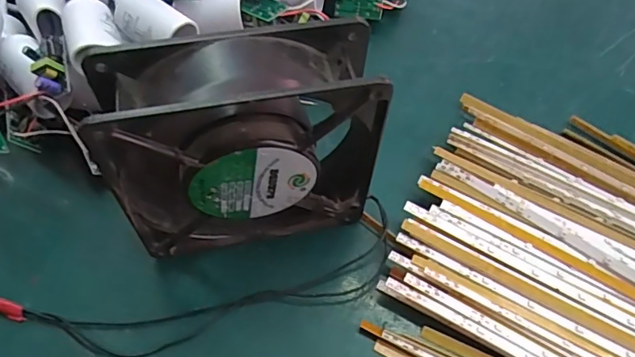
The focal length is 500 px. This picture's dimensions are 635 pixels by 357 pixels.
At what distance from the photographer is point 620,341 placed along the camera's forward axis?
0.822 feet

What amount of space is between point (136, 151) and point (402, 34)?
0.758ft

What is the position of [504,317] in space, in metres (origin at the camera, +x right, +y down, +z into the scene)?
(0.095, 0.071, 0.253)

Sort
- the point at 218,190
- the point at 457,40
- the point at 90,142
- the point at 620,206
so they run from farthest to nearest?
the point at 457,40, the point at 620,206, the point at 218,190, the point at 90,142

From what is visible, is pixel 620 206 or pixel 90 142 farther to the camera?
pixel 620 206

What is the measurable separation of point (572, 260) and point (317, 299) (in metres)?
0.141

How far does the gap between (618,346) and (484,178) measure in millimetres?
109

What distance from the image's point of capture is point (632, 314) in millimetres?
256

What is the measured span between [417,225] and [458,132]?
77mm

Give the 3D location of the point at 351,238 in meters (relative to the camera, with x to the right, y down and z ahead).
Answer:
(0.020, 0.034, 0.283)

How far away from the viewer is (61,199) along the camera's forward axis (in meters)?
0.291

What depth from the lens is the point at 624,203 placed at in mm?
297

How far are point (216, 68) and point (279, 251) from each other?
12.0cm

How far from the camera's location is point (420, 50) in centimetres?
37.1

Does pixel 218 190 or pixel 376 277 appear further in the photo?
pixel 376 277

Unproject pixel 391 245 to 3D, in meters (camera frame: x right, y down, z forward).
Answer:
(0.041, 0.038, 0.277)

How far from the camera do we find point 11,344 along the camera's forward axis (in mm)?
246

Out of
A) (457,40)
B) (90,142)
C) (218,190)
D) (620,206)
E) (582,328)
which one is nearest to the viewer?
(90,142)

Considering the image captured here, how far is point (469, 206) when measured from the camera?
0.937 feet

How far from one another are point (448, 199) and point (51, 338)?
0.224m

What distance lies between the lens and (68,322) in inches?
9.77

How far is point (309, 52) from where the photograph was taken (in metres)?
0.213
